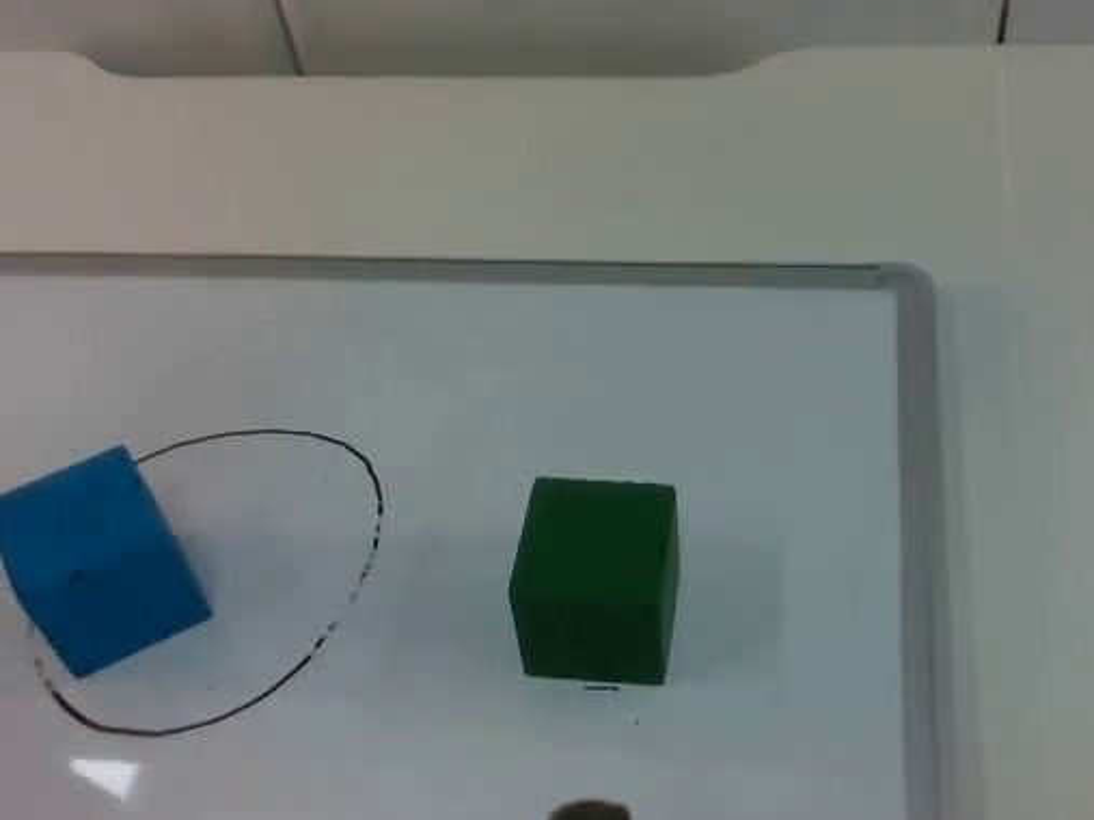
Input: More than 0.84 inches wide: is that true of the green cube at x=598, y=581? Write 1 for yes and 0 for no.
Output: 1
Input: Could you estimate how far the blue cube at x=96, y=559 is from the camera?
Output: The depth is 16.9 inches.
